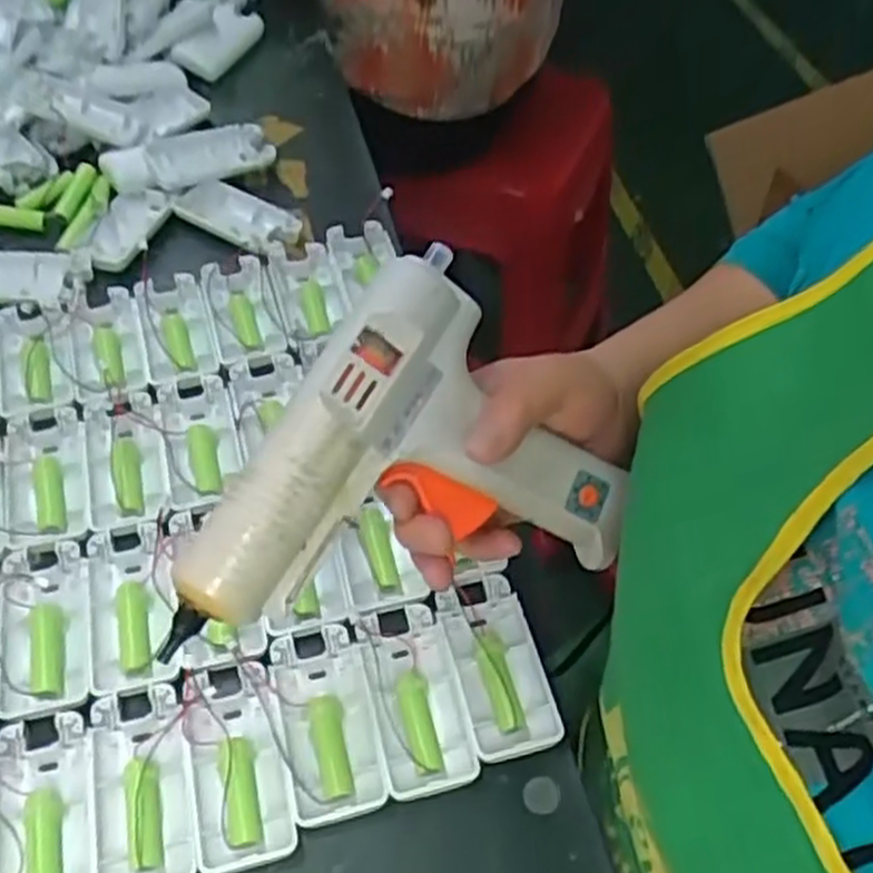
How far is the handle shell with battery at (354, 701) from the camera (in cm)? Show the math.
Endpoints: (289, 635), (329, 824)
Physical size ≈ 9.8 cm
Size in the image = √((329 - 289)² + (824 - 635)²) = 193 px
Focal length ≈ 890 px
Distance from the camera = focal length · physical size / size in the image = 890 · 9.8 / 193 = 45.2 cm
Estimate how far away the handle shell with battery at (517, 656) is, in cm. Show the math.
Endpoints: (486, 573), (540, 751)
Physical size ≈ 9.7 cm
Size in the image = √((540 - 486)² + (751 - 573)²) = 186 px
Distance from the camera = focal length · physical size / size in the image = 890 · 9.7 / 186 = 46.4 cm
